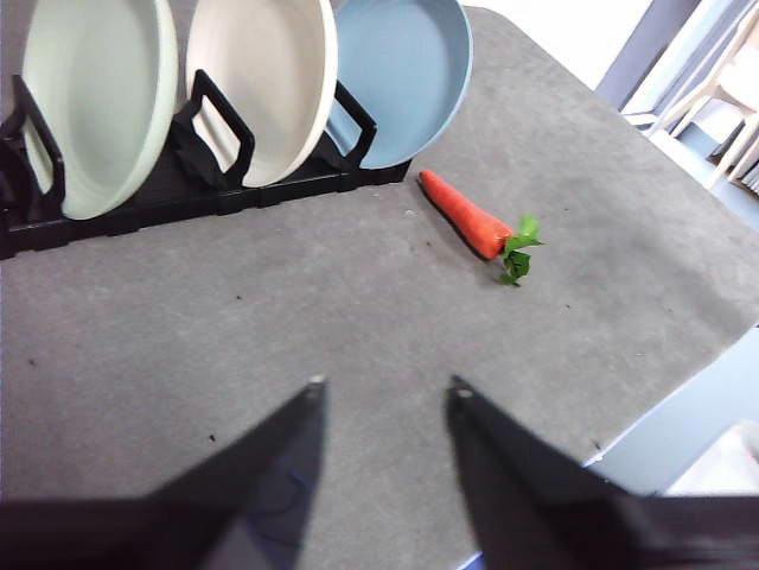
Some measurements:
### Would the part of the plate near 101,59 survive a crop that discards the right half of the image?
yes

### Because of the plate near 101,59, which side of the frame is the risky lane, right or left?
left

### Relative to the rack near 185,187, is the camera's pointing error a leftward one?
no

